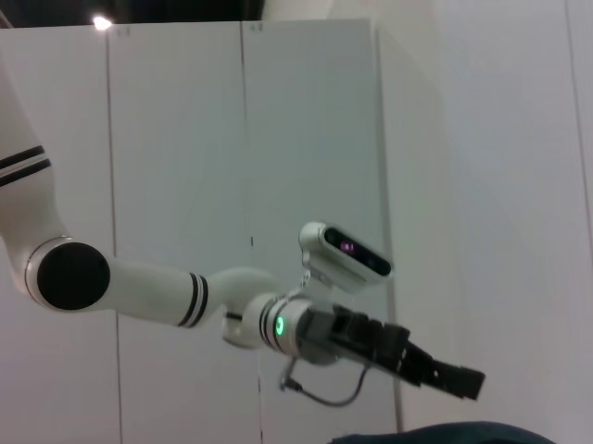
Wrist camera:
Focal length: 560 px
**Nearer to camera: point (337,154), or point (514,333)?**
point (514,333)

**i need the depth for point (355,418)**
1.38 m

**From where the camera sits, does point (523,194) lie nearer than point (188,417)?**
yes

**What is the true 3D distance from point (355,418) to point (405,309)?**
0.32 m

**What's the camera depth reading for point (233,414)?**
1.38 m

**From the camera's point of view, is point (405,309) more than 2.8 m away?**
no

